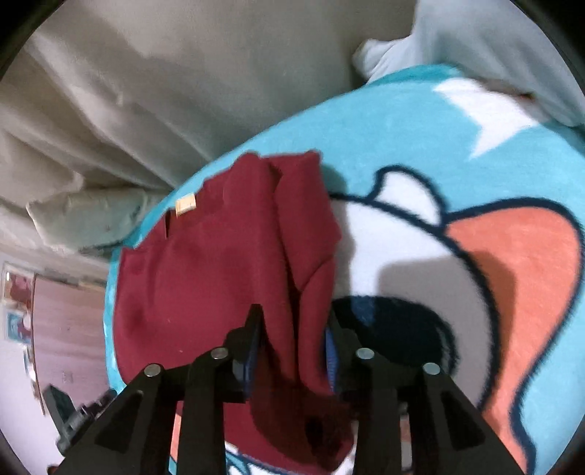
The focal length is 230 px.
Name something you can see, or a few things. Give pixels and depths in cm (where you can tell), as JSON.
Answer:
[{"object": "red garment", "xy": [219, 274], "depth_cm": 16.0}, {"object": "tan label", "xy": [185, 205], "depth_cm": 26.3}, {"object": "blanket", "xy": [402, 117], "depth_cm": 13.5}, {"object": "pale blue cloth", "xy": [475, 40]}]

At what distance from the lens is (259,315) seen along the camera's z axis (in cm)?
10.9

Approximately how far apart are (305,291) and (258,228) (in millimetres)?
47

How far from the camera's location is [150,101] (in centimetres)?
19.7

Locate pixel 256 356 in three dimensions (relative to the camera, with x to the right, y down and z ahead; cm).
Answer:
(-1.4, 4.6, 9.1)

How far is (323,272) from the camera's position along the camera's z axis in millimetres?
117

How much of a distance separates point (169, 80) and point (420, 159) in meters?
0.268

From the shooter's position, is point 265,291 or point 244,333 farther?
point 265,291

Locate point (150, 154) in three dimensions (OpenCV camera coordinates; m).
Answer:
(-0.228, -0.161, 0.296)

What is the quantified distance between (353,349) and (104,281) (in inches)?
65.21

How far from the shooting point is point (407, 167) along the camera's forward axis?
0.422 ft

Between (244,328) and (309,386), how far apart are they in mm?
45

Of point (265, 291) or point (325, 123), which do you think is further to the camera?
point (325, 123)

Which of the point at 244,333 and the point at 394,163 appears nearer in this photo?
the point at 244,333

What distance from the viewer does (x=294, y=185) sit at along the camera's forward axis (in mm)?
137

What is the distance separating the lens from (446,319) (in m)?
0.095

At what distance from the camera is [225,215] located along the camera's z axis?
0.581 ft

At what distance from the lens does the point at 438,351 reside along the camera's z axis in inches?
3.63
